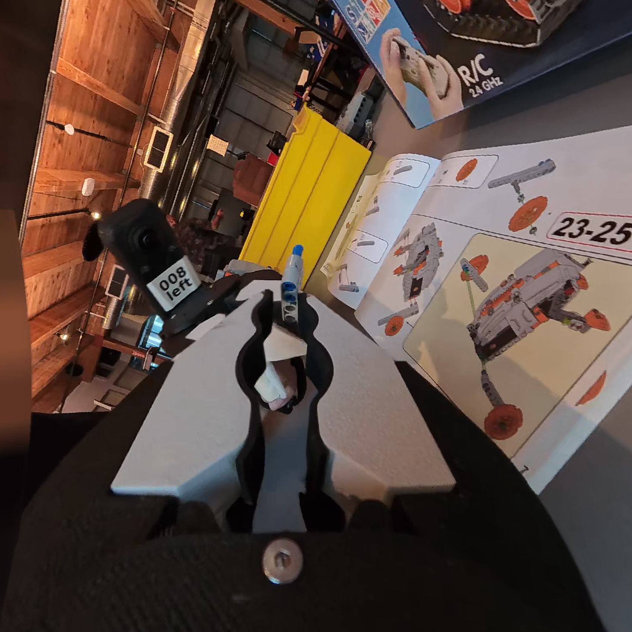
- Who's farther from the camera here, the spot at (392, 248) or the spot at (519, 236)?
= spot at (392, 248)
- I'm trying to figure out how much farther back the spot at (574, 526) is than the spot at (438, 552). Any idea? (in cm) Digits only.
= 4.6
- From the camera's viewpoint, is the spot at (542, 395) closer in than the spot at (39, 68)?
= Yes.
- the depth at the spot at (328, 422)? (in cm) Digits only.
= 7.7
- Report the point-to-point distance between the spot at (574, 526) and the spot at (328, 422). (in cm) Digits only.
= 7.8
- How far apart, point to point, are the spot at (542, 395) and the spot at (438, 552)? (in cm) Digits only.
= 8.8
